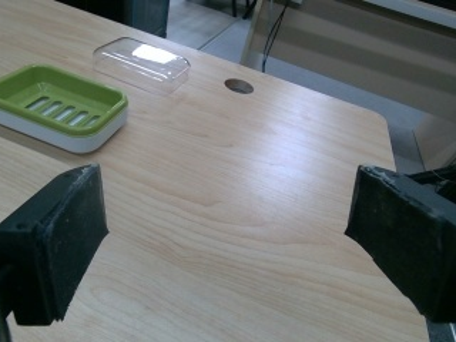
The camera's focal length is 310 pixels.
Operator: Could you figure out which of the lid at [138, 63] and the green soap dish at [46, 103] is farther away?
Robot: The lid.
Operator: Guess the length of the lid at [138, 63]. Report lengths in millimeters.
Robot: Approx. 130 millimeters.
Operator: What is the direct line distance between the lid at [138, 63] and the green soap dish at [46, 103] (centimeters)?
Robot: Approx. 14.3 centimeters.
